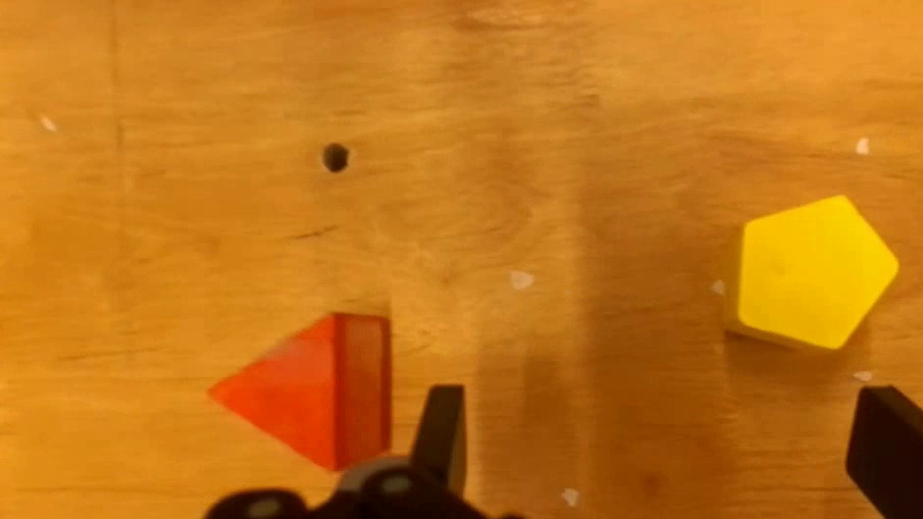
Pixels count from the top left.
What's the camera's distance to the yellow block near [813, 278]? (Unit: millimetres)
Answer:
About 183 mm
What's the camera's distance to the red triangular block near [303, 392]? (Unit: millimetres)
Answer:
About 205 mm
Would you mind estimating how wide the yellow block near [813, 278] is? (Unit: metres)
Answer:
About 0.039 m
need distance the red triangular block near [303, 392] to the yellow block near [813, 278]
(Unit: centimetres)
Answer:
About 14.2 cm
